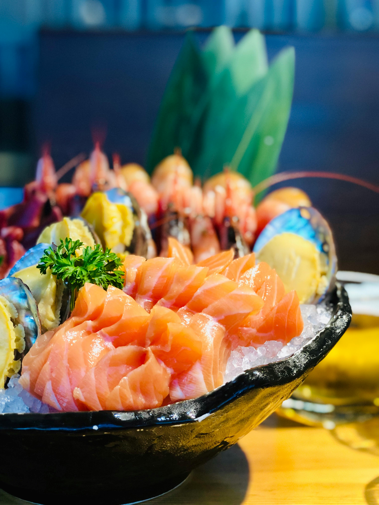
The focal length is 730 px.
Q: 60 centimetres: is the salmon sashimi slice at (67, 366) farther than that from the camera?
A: no
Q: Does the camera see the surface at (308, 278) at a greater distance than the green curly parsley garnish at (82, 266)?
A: yes
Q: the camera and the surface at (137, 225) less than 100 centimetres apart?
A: yes
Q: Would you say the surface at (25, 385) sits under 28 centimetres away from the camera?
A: no
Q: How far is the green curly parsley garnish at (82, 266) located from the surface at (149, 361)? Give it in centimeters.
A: ~8.7 centimetres
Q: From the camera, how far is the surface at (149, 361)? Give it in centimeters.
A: ~43.8 centimetres
